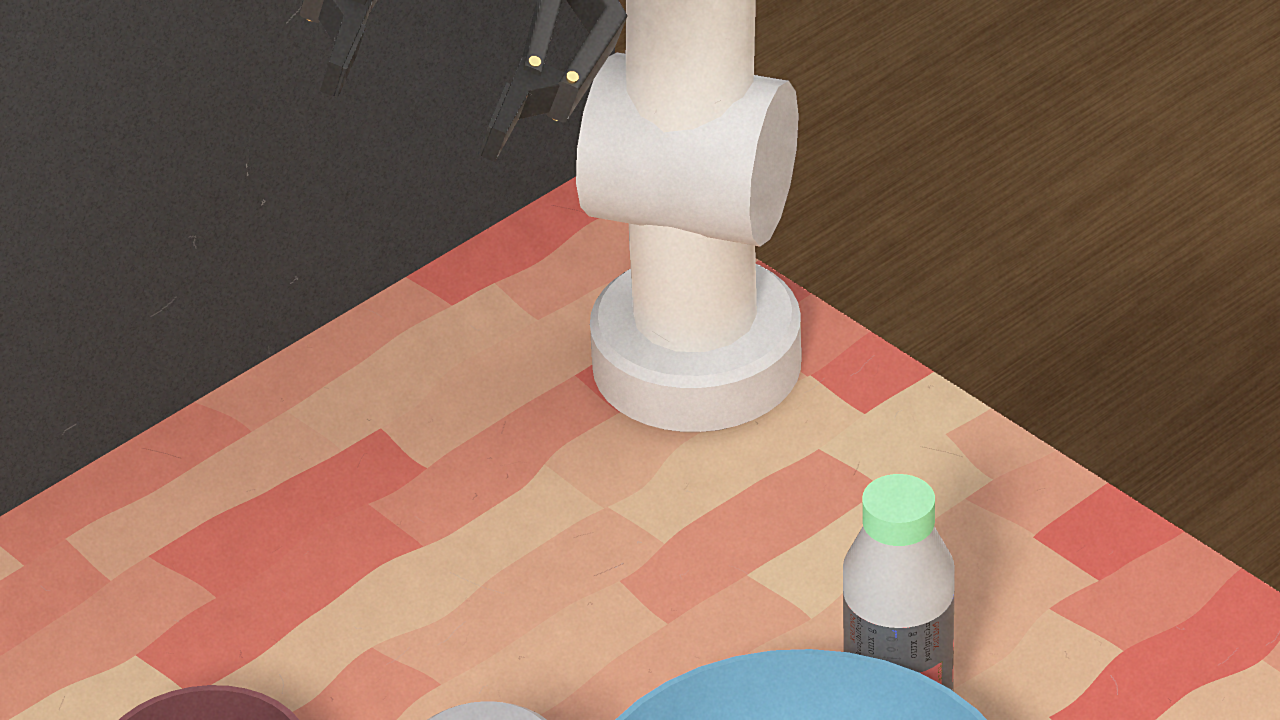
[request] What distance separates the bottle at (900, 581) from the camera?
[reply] 1.72 m
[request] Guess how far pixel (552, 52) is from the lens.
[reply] 2.04 m
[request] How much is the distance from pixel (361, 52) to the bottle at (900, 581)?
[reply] 0.40 m
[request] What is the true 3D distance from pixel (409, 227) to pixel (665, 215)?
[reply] 0.19 m
